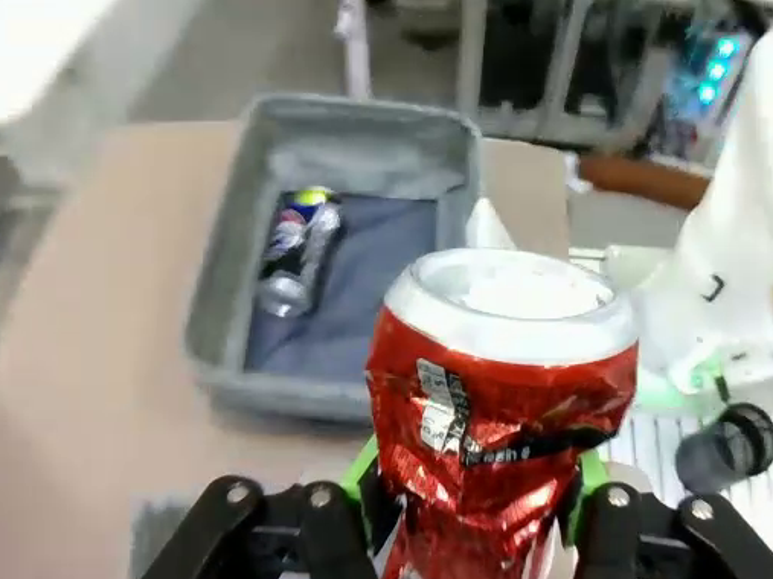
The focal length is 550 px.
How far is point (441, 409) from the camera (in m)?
0.11
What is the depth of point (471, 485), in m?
0.11
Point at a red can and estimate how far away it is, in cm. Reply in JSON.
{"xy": [502, 367], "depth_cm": 9.9}
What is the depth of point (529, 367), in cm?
9.9
